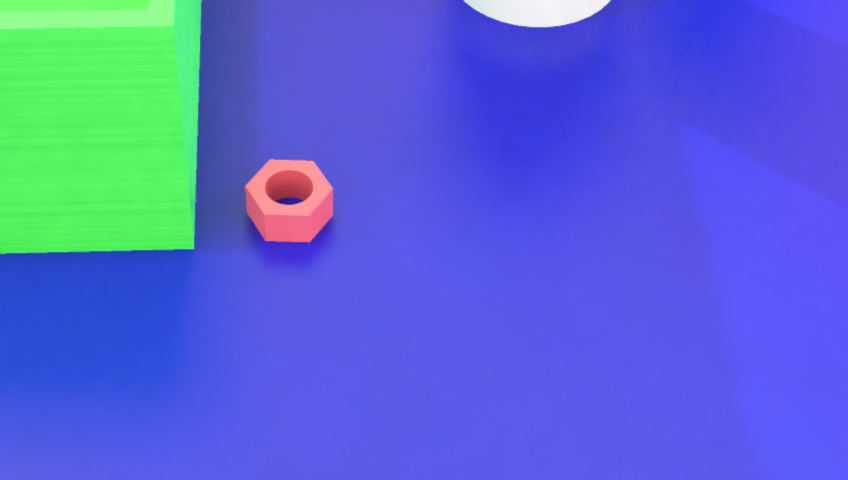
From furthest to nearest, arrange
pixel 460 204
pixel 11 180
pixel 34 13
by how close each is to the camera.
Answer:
pixel 460 204, pixel 11 180, pixel 34 13

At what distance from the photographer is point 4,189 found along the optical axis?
46.5 cm

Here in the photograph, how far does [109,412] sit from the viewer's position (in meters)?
0.450

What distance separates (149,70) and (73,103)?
0.068 ft

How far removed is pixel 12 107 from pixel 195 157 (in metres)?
0.068

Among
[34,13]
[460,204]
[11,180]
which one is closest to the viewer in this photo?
[34,13]

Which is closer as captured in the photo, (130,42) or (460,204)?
(130,42)

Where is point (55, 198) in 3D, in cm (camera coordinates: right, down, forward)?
(-9.0, -1.0, 46.8)

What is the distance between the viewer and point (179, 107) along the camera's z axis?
1.470 ft

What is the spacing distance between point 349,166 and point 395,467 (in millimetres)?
97

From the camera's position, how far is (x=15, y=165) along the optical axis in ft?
1.506

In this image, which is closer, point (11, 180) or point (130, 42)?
point (130, 42)

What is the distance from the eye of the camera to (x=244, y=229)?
0.490 metres

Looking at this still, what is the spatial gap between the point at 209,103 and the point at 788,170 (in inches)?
6.17

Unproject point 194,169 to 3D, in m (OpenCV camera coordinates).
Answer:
(-0.059, -0.018, 0.496)

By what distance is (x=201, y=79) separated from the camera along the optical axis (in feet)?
1.728

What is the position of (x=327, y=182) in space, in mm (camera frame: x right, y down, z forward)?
(-25, -15, 488)

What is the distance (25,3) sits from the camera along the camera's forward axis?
0.541m

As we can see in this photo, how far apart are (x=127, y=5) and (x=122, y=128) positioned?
0.099m

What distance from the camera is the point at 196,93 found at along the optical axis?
1.684ft

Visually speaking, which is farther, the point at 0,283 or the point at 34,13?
the point at 0,283

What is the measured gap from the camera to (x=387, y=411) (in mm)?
452

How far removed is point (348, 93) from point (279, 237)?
5.7 cm
